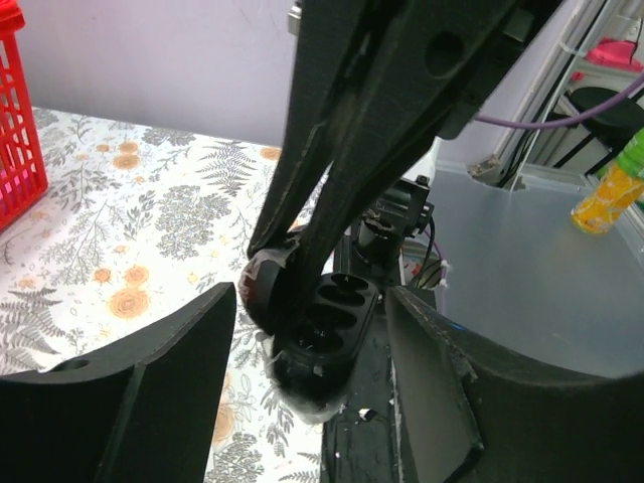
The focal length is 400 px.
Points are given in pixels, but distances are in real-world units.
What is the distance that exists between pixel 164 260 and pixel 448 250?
1.338 feet

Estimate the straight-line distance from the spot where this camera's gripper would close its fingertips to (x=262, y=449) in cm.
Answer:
28.3

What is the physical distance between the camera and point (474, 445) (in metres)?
0.071

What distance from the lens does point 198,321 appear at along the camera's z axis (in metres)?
0.105

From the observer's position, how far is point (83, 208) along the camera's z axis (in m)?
0.545

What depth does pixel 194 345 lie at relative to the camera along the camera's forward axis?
0.334 feet

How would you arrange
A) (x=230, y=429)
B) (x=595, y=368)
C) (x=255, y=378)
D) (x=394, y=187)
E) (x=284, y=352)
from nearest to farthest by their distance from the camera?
1. (x=284, y=352)
2. (x=230, y=429)
3. (x=255, y=378)
4. (x=394, y=187)
5. (x=595, y=368)

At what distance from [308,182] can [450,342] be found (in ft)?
0.192

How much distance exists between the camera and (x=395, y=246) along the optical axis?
0.520 m

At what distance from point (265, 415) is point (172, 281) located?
0.656 feet

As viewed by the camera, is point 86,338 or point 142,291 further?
point 142,291

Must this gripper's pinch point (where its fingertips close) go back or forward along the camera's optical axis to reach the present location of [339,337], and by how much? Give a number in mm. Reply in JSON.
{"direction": "back", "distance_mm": 40}

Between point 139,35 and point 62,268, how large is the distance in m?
0.407

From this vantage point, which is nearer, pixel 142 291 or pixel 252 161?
pixel 142 291

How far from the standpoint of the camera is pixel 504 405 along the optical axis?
0.060 metres

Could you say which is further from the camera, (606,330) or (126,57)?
(126,57)

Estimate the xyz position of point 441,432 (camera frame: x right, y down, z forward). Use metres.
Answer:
(0.029, 0.043, 0.090)

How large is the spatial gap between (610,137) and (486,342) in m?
1.837

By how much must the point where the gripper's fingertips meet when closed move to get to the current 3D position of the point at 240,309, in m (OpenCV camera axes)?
(-0.086, 0.059, 0.322)

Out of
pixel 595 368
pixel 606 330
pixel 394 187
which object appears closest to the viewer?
pixel 394 187

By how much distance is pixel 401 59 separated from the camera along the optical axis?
0.091 metres

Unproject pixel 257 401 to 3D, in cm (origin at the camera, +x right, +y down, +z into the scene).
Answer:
(-5.8, 15.9, 39.8)

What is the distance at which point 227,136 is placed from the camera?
759 mm

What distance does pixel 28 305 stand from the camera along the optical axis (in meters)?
0.432

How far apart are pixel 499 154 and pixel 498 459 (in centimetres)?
77.1

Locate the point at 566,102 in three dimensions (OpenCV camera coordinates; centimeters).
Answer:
(65.2, -37.0, 100.9)

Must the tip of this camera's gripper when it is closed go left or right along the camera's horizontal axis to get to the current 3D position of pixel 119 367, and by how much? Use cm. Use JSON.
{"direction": "left", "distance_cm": 3.4}
